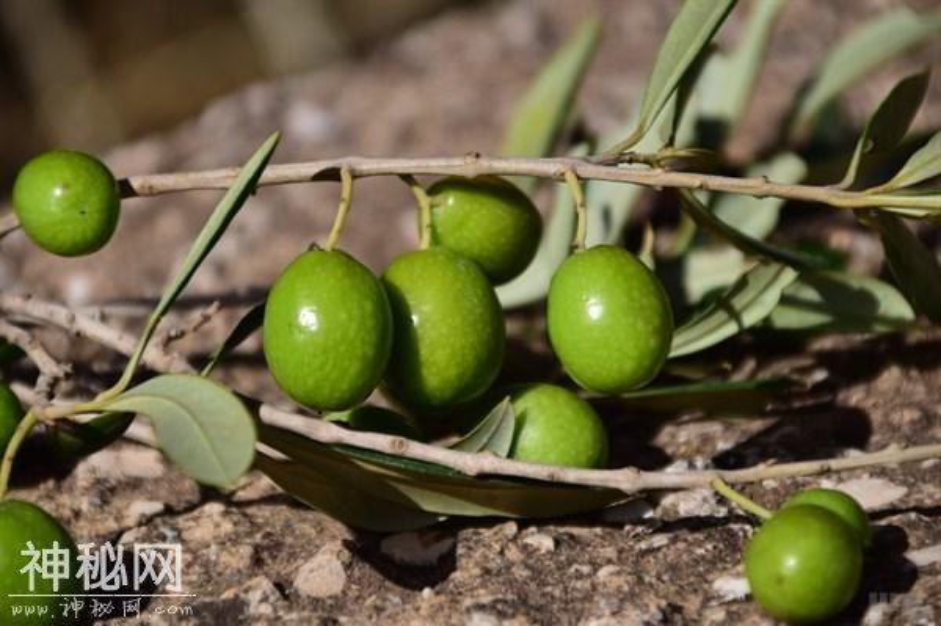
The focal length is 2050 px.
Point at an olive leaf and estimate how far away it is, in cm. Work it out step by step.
Location: (204, 243)
Edges: (119, 388), (276, 134)
Apparent size = √((276 − 119)² + (388 − 134)²) = 299 px
Physical size ≈ 4.2 cm
Depth = focal length × physical size ÷ apparent size = 2050 × 4.2 ÷ 299 = 28.8 cm
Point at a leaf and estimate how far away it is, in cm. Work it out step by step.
Location: (436, 482)
Edges: (261, 438), (621, 501)
Apparent size = √((621 − 261)² + (501 − 438)²) = 365 px
Physical size ≈ 5.4 cm
Depth = focal length × physical size ÷ apparent size = 2050 × 5.4 ÷ 365 = 30.3 cm
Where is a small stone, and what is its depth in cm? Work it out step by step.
Location: (417, 546)
Edges: (380, 549), (455, 543)
Apparent size = √((455 − 380)² + (549 − 543)²) = 75 px
Physical size ≈ 1.1 cm
Depth = focal length × physical size ÷ apparent size = 2050 × 1.1 ÷ 75 = 30.1 cm
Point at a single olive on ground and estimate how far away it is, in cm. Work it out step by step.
Location: (326, 330)
Edges: (325, 251), (330, 410)
Apparent size = √((330 − 325)² + (410 − 251)²) = 159 px
Physical size ≈ 2.2 cm
Depth = focal length × physical size ÷ apparent size = 2050 × 2.2 ÷ 159 = 28.4 cm
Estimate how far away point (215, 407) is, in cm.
27.6
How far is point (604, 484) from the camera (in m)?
0.291
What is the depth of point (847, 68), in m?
0.401
